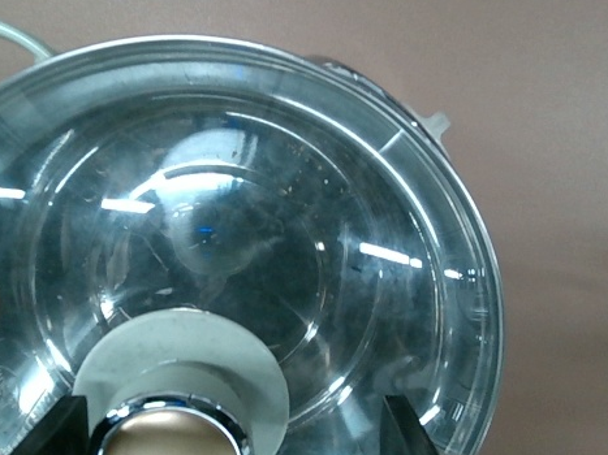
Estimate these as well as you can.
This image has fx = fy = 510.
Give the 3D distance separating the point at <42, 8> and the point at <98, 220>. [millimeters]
About 163 millimeters
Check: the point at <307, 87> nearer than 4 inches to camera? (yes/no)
No
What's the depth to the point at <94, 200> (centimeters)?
About 18.4 centimeters
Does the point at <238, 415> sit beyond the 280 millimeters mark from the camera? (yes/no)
No
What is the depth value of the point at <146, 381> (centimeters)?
About 13.9 centimeters
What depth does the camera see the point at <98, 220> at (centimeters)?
About 18.6 centimeters
